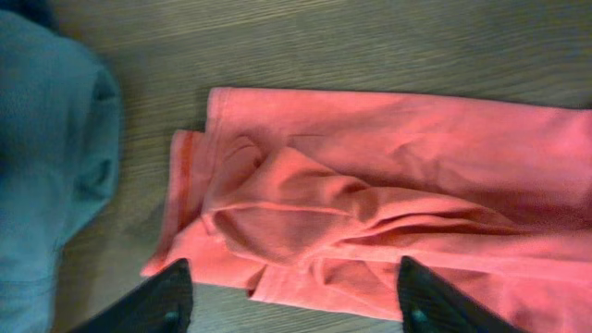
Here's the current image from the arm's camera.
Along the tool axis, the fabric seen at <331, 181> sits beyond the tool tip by four inches.
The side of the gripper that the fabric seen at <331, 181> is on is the right.
